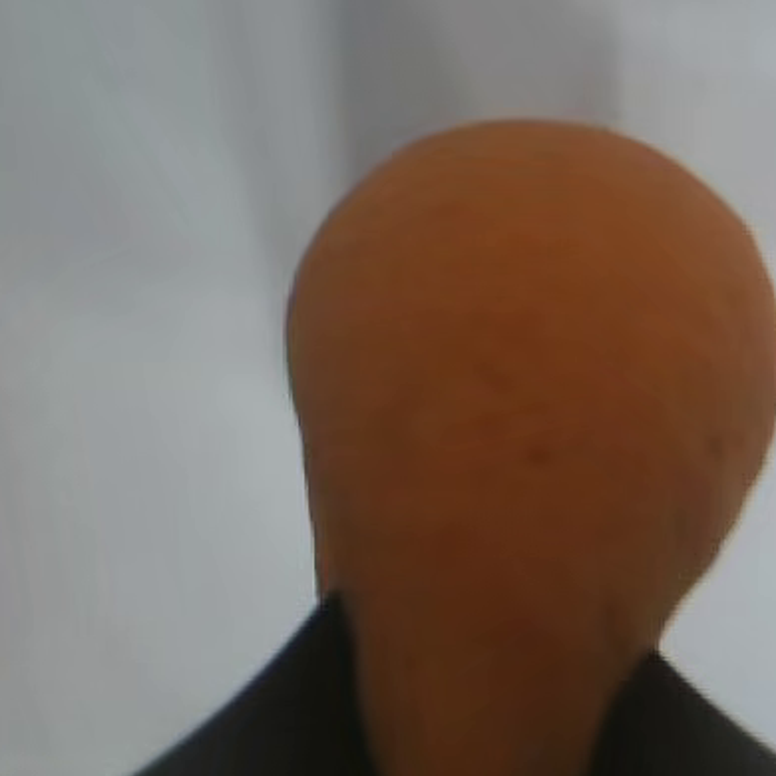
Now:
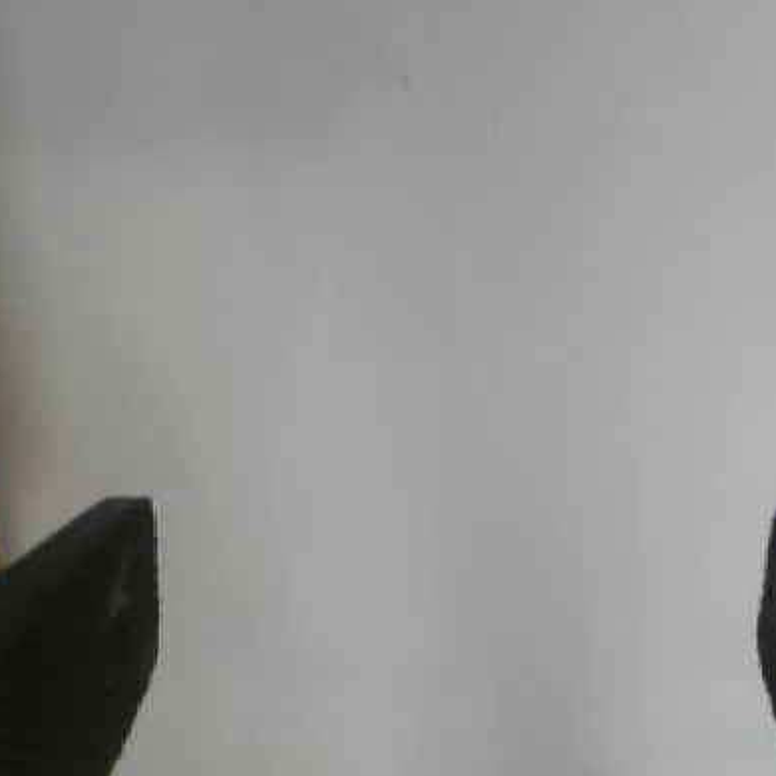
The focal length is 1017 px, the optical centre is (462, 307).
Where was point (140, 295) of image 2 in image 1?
[94, 304]
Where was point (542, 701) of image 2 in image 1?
out of view
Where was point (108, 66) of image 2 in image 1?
out of view
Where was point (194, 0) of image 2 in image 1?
out of view
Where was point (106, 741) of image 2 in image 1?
on the gripper
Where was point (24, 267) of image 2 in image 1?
out of view
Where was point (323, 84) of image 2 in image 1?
out of view
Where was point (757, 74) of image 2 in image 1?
out of view
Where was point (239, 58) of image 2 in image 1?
out of view
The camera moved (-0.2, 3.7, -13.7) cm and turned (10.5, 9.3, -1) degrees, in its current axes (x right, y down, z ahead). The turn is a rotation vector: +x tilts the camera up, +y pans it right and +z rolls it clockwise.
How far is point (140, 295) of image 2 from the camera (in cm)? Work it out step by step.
Same point in image 1: (94, 304)
Lens distortion: small
Without the rotation = (94, 304) rotated by (-10.5, -9.3, 1) degrees = (-116, 491)
Shift in x = -116 - 140 = -256 px
Pixels from centre = -116 - 462 = -578 px
Depth = (focal length * move right - pixels from centre * move ahead) / shift = (1017 * (-0.2) - (-578) * (-13.7)) / (-256) = (-203.4 - 7918.6) / (-256) = -8122 / (-256) = 31.7 cm
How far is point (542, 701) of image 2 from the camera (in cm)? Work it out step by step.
Same point in image 1: out of view, so can't triangulate
Estimated depth ~ 33.3 cm
